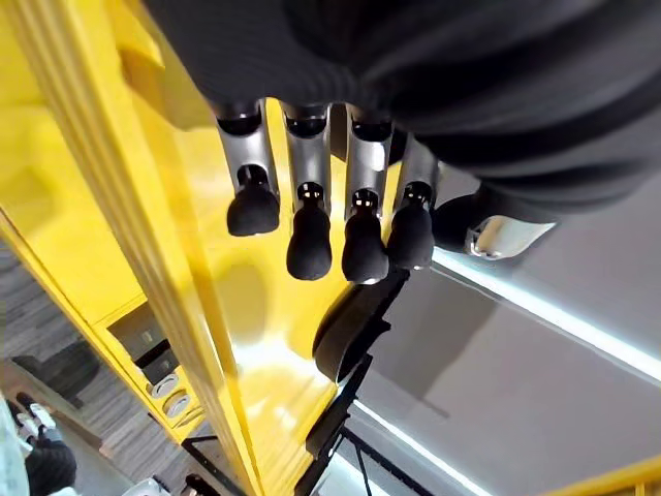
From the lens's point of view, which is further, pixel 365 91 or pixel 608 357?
pixel 608 357

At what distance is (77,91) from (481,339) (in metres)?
1.09

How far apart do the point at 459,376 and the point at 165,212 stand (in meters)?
1.21

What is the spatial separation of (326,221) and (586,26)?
0.284ft

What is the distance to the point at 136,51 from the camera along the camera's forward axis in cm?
10.0

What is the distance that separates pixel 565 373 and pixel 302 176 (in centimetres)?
110.7

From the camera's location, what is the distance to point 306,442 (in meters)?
0.76

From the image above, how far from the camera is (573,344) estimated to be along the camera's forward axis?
0.88 metres

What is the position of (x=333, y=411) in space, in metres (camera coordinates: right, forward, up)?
(-0.013, 0.766, -0.352)

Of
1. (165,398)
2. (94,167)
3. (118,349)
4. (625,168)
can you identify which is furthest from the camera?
(165,398)

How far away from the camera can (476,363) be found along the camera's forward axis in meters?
1.07

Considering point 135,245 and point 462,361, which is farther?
point 462,361

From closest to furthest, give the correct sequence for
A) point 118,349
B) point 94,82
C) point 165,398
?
point 94,82 → point 118,349 → point 165,398

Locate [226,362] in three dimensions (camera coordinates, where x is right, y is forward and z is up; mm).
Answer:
(-86, 247, -75)

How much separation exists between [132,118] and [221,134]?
0.127 ft

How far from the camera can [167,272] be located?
16.5cm

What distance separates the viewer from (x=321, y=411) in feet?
2.48

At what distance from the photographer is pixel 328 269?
0.12 metres

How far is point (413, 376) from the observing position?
1288 mm

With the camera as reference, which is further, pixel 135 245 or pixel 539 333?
pixel 539 333

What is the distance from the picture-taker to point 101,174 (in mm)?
136

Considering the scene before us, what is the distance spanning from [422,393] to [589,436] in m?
0.54

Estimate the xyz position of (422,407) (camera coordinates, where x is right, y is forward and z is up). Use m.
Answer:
(0.358, 1.361, -0.607)
